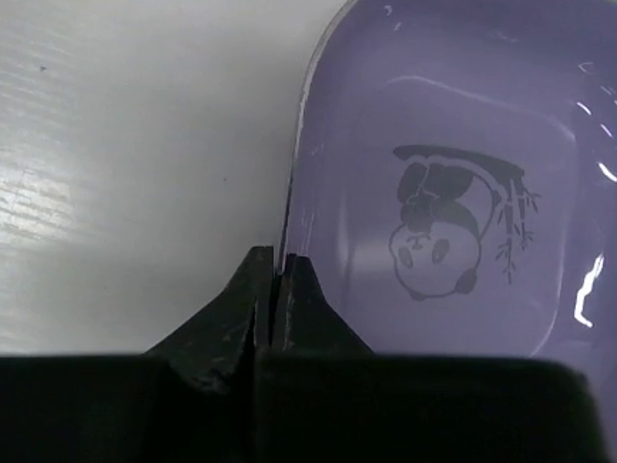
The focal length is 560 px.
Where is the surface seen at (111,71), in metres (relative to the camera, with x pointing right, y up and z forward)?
(-0.053, 0.043, 0.147)

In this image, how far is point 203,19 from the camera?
0.153 metres

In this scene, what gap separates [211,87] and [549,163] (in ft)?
0.382

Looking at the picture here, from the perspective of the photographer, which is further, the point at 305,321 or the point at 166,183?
the point at 166,183

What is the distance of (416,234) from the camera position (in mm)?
178

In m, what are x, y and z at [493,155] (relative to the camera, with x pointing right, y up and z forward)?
(0.061, 0.025, 0.184)

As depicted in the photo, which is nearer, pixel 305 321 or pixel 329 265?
pixel 305 321

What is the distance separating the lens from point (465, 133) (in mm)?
180

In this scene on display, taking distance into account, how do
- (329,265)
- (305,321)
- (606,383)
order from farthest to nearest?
1. (606,383)
2. (329,265)
3. (305,321)

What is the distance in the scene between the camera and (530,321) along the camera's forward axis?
19.6cm

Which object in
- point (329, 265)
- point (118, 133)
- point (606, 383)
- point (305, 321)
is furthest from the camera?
point (606, 383)

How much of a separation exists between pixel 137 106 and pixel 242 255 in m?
0.051

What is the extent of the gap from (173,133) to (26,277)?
0.054m

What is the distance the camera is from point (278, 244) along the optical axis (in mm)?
166

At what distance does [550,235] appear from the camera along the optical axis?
0.194 m

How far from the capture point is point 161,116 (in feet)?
0.499

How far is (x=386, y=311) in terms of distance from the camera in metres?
0.177

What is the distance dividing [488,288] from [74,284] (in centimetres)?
12.9

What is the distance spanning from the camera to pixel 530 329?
19.6cm

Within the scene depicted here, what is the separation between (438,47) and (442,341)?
0.308ft

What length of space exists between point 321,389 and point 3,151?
13.6cm

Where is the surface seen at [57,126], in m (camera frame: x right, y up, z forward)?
(-0.066, 0.028, 0.144)

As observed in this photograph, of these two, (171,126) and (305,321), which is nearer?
(305,321)
